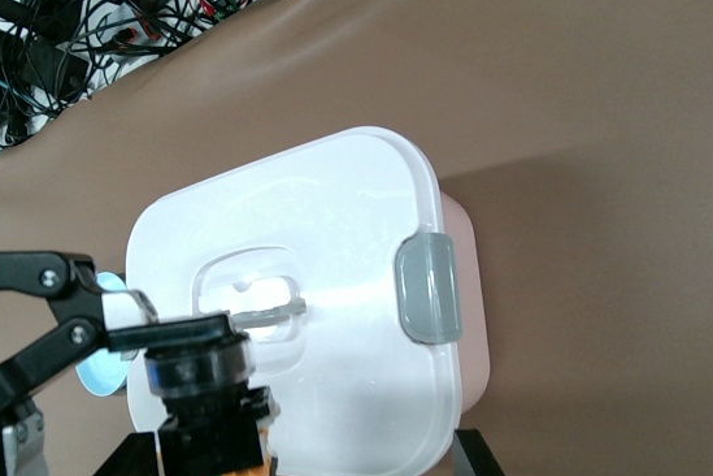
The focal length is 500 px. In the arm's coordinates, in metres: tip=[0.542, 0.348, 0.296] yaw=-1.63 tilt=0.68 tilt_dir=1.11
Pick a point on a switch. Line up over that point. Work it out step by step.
Switch: at (216, 464)
Where the gripper would land: (545, 367)
Error right in the image ~ -0.023 m
Error up in the image ~ -0.007 m
Image right, in the arm's axes = (cos(yaw), sin(yaw)) = (cos(-1.63), sin(-1.63)) = (-0.059, -0.998)
Image up, in the arm's axes = (-sin(yaw), cos(yaw)) = (0.998, -0.059)
Move = error right * image right + error up * image up = -0.023 * (-0.059, -0.998) + (-0.007) * (0.998, -0.059) = (-0.006, 0.023) m
New position = tip + move = (0.542, 0.348) + (-0.006, 0.023) = (0.536, 0.371) m
Length of the move = sqrt((-0.006)**2 + 0.023**2) = 0.024 m
Lined up before the move (within 0.02 m)? 0.024 >= 0.02, so no
